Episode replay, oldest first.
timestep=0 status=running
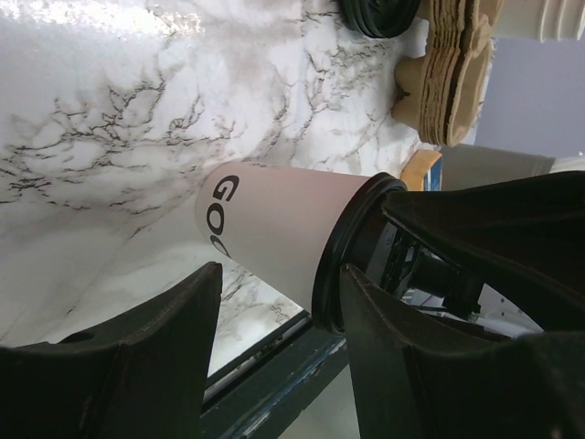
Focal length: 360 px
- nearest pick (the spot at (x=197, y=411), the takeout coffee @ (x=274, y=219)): the spot at (x=197, y=411)
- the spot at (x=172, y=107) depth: 20 centimetres
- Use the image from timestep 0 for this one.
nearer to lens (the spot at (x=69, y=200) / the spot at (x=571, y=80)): the spot at (x=69, y=200)
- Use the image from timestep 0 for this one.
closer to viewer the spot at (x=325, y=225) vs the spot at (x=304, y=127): the spot at (x=325, y=225)
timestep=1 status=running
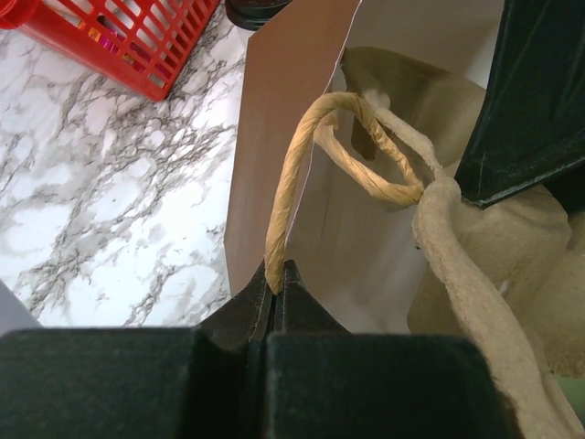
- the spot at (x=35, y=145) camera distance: 51 centimetres
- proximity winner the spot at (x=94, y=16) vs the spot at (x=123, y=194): the spot at (x=94, y=16)
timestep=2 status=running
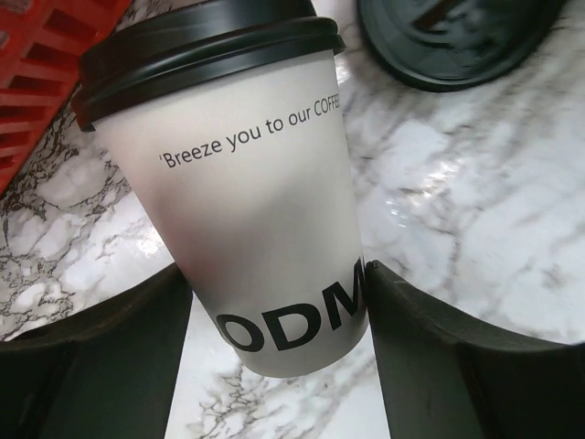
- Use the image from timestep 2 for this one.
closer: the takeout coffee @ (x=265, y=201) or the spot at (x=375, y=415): the takeout coffee @ (x=265, y=201)
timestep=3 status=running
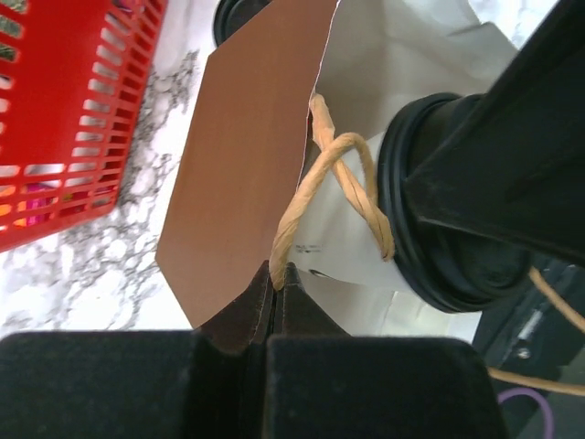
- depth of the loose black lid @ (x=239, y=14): 37 centimetres
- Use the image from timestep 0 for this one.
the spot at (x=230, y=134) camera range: 24 centimetres
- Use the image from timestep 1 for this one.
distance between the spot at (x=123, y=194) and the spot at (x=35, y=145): 16 centimetres
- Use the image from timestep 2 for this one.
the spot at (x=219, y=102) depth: 8 centimetres
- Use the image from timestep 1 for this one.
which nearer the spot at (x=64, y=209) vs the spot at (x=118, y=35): the spot at (x=118, y=35)
